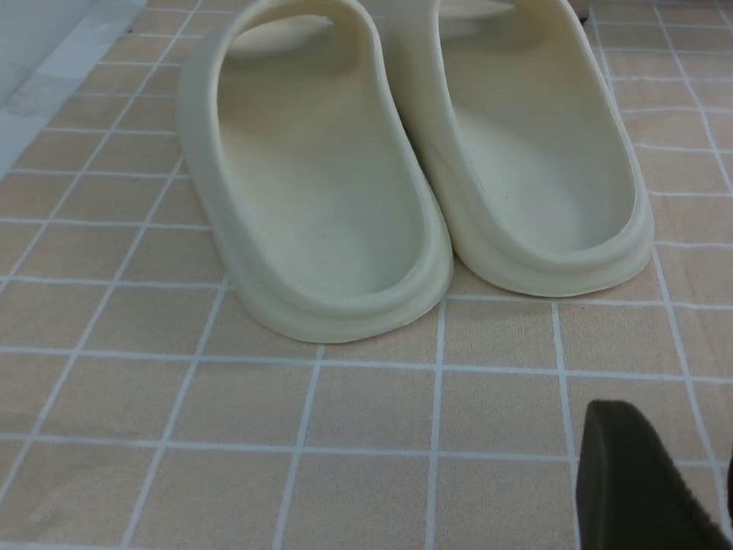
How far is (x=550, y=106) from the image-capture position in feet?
1.386

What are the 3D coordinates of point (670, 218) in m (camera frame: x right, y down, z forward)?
(0.178, -0.033, 0.394)

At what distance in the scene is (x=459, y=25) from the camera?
0.464 m

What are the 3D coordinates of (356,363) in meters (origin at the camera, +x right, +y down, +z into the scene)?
(-0.004, 0.042, 0.326)

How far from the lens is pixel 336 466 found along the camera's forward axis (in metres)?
0.287

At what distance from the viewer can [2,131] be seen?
1.633 ft

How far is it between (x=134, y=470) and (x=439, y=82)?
0.751 ft

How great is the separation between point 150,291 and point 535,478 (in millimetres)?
218

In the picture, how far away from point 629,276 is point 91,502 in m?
0.269

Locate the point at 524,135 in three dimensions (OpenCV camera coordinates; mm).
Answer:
(97, -86, 420)

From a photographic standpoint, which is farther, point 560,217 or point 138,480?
point 560,217

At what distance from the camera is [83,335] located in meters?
0.351

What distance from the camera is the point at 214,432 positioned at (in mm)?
303

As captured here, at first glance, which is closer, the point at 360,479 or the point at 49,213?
the point at 360,479

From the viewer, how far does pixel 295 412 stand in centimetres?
30.9

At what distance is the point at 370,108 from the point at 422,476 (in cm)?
19.7

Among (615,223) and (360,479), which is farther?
(615,223)

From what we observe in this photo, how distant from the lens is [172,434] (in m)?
0.305

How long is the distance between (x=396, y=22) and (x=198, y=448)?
24.6 cm

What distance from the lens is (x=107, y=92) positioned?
1.748 feet

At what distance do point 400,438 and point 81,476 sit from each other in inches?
5.18
